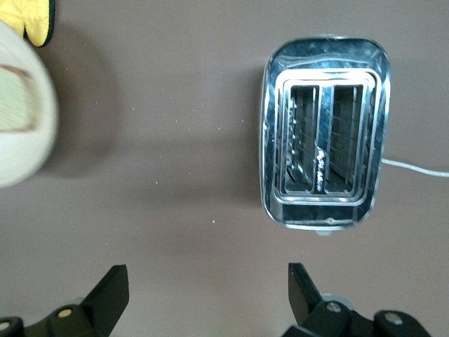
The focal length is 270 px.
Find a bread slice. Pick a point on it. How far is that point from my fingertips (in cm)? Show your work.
Where the fingertips would meet: at (208, 268), depth ≈ 16.4 cm
Bread slice: at (17, 93), depth ≈ 51.9 cm
Ahead = object depth - fingertip depth = 51.9 - 16.4 = 35.5 cm
Right of the fingertips ≈ -39.2 cm
Down from the fingertips ≈ -20.8 cm
Straight-line distance = √(ahead² + right² + down²) = √(35.5² + (-39.2)² + (-20.8)²) = 56.8 cm
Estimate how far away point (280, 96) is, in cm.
33.5
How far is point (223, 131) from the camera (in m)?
0.529
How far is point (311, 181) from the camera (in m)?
0.362
